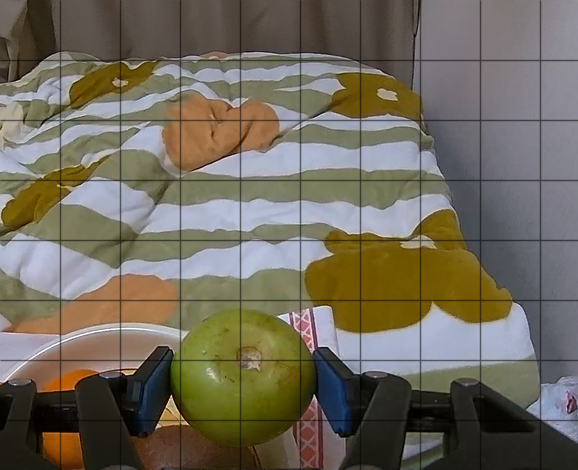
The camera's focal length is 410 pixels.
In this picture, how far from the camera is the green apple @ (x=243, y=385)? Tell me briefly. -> Looks like 11.2cm.
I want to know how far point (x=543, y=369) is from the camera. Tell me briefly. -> Estimated at 59.7cm.
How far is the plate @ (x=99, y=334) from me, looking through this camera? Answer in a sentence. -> That's 23.5cm.
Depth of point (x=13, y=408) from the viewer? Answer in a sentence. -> I'd say 6.7cm.
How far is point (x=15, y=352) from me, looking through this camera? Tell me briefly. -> Around 26.7cm.
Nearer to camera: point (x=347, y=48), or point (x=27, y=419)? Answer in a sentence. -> Point (x=27, y=419) is closest.
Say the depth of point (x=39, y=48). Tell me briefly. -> 106.9cm from the camera.
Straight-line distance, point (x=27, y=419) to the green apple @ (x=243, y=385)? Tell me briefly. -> Around 6.1cm, point to point.
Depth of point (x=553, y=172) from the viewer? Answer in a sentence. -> Its depth is about 57.6cm.
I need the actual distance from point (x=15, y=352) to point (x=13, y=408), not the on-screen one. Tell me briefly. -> 25.9cm or so.
